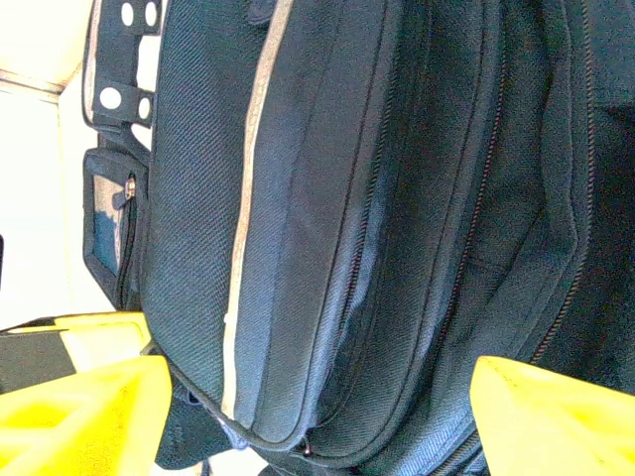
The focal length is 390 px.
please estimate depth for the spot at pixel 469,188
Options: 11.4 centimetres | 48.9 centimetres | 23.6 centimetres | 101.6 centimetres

11.4 centimetres

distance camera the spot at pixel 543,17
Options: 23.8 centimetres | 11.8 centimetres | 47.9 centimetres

11.8 centimetres

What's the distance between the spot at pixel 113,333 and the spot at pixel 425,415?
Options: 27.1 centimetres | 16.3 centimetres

16.3 centimetres

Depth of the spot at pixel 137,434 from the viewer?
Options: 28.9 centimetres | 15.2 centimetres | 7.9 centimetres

7.9 centimetres

